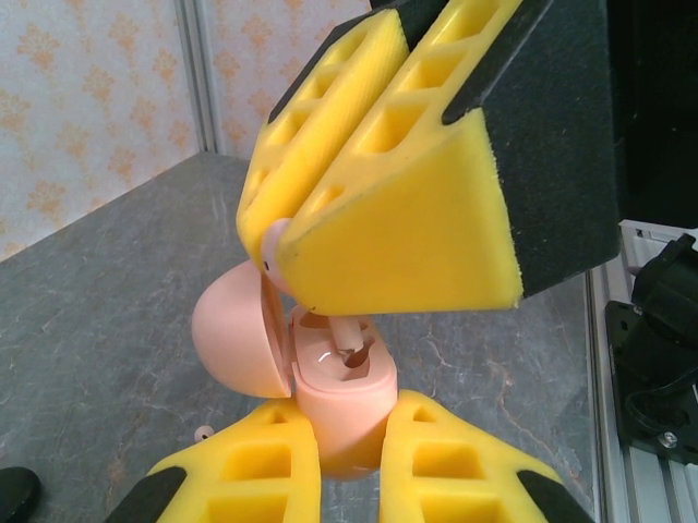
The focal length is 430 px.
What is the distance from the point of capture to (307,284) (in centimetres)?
7.2

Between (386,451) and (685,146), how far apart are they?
0.09 metres

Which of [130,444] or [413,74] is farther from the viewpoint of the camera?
[130,444]

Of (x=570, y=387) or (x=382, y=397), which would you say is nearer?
(x=382, y=397)

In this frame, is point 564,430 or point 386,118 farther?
point 564,430

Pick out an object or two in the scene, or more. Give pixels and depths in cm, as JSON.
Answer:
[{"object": "lid", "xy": [235, 347], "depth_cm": 7.4}, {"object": "small pink case", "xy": [340, 387], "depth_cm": 7.7}]

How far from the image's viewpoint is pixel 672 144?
88 millimetres

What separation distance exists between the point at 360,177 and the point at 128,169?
78.0cm

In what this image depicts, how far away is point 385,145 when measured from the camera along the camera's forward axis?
0.07 m

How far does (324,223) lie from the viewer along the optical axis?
0.215 ft

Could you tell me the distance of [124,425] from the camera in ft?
1.22

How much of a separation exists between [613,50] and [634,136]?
0.79 inches

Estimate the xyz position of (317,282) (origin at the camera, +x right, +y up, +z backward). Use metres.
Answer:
(-0.004, -0.003, -0.072)

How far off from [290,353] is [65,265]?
0.58 metres

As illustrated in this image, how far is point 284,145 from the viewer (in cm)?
9.0

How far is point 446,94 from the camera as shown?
64mm

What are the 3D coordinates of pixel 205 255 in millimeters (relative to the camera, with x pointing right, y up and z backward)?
(-185, 9, -575)

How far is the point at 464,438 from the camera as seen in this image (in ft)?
0.23
